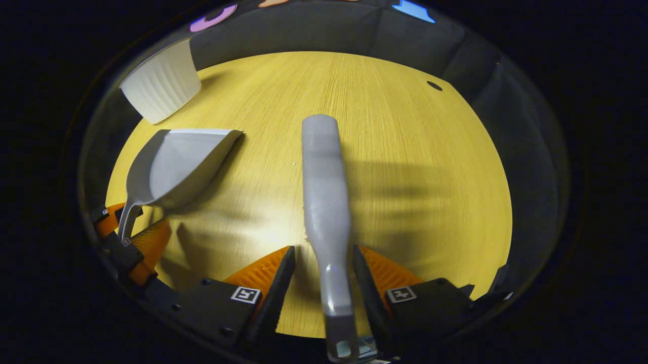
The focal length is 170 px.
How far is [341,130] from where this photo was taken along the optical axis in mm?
167

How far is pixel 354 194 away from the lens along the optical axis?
0.148 meters

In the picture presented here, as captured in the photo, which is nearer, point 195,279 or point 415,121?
point 195,279

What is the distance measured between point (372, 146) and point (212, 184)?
0.578ft

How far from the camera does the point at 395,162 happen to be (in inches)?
6.21

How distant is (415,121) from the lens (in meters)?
0.176

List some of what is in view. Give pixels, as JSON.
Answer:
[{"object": "desktop", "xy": [405, 151]}, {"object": "small broom", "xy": [324, 202]}, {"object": "bin", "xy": [162, 88]}, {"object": "dustpan", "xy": [175, 169]}]

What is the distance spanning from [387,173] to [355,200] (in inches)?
1.88

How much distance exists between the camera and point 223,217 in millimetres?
142

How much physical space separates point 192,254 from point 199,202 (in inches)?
2.59

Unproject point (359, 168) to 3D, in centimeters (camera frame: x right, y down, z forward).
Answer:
(3.8, -3.3, 15.5)

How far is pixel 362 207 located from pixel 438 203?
0.297 ft

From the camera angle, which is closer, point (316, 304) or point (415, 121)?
point (316, 304)

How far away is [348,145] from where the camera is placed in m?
0.162

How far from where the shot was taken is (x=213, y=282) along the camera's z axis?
60 mm

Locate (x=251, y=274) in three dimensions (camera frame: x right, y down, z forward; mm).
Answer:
(-39, 49, 79)

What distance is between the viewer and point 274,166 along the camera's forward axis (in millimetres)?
156
